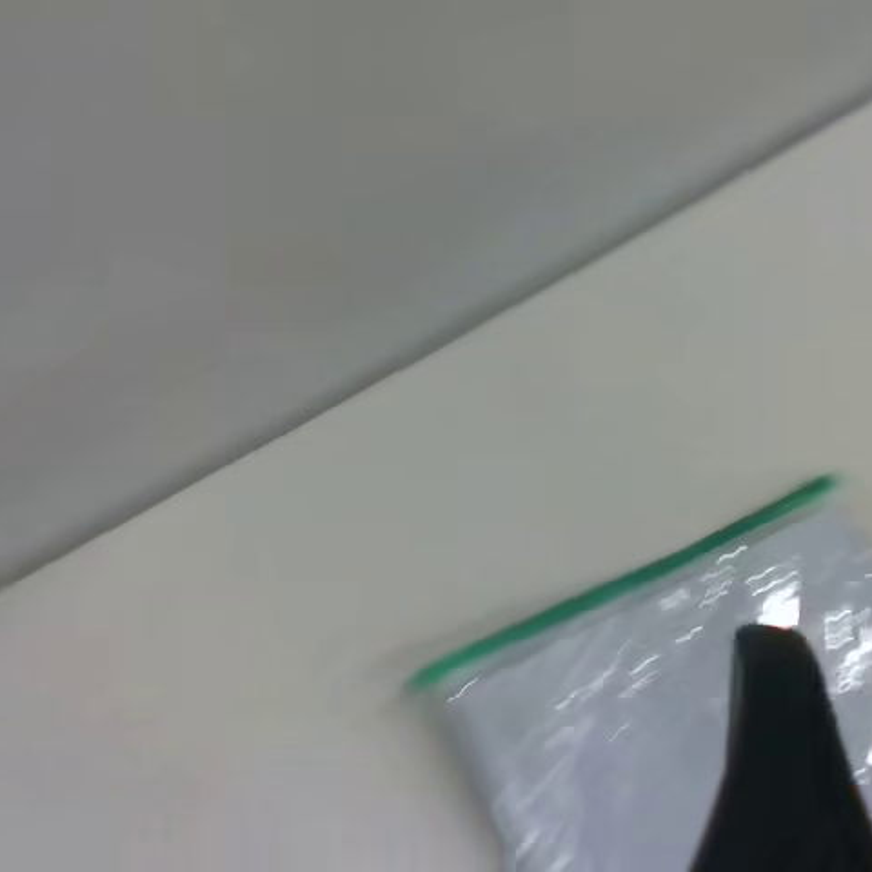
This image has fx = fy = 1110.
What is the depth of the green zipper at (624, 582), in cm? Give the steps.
Real size: about 27.7 cm
Edges: (407, 686), (836, 481)
Size in the image = sqrt((836 - 407)^2 + (686 - 481)^2) = 475 px
Distance from the camera = focal length * real size / size in the image = 1110 * 27.7 / 475 = 64.7 cm
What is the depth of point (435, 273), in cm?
65.7
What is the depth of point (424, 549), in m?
0.638
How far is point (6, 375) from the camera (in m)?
0.507
